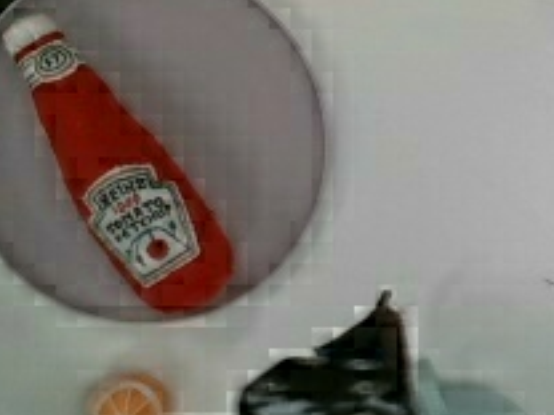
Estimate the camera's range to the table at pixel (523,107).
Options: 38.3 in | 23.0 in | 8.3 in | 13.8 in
23.0 in
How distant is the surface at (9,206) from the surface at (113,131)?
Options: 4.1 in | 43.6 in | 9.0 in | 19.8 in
4.1 in
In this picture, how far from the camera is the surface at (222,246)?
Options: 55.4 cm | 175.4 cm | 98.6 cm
55.4 cm
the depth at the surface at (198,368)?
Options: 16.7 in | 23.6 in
23.6 in
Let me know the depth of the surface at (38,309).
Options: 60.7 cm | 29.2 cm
60.7 cm
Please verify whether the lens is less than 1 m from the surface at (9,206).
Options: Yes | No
Yes
